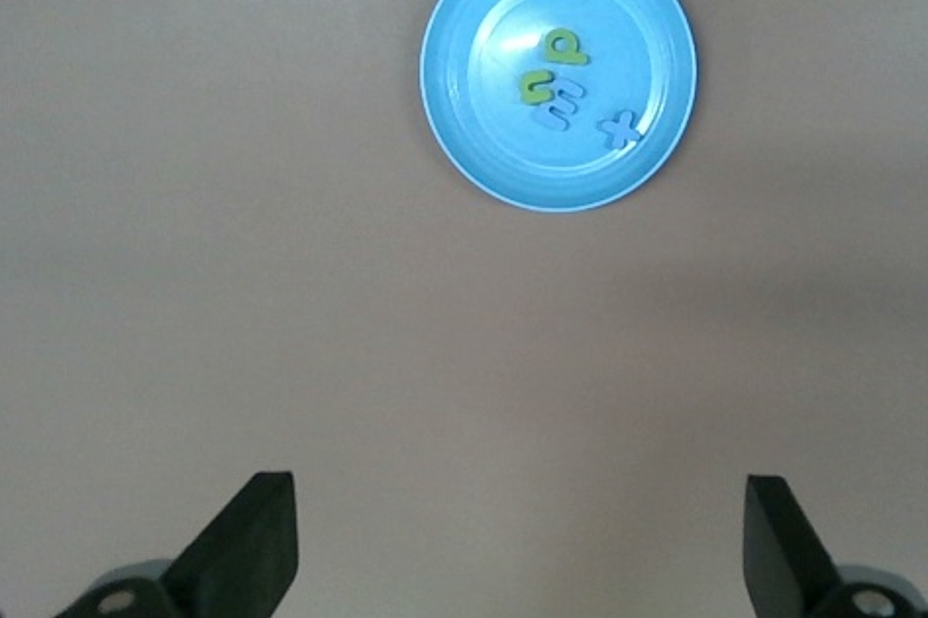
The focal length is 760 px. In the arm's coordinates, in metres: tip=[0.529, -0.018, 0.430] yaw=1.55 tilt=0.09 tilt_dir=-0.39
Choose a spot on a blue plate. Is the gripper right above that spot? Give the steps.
Blue plate: at (501, 144)
Where the gripper would land: (572, 212)
Error right in the picture ~ -0.052 m
Error up in the picture ~ 0.055 m
Picture right, in the arm's axes = (cos(yaw), sin(yaw)) = (cos(1.55), sin(1.55)) = (0.021, 1.000)
Picture up, in the arm's axes = (-sin(yaw), cos(yaw)) = (-1.000, 0.021)
Move = error right * picture right + error up * picture up = -0.052 * (0.021, 1.000) + 0.055 * (-1.000, 0.021) = (-0.056, -0.051) m
New position = tip + move = (0.529, -0.018) + (-0.056, -0.051) = (0.473, -0.069) m
Distance to move = sqrt((-0.056)**2 + (-0.051)**2) = 0.076 m
Lined up (within 0.02 m)? 0.076 >= 0.02, so no
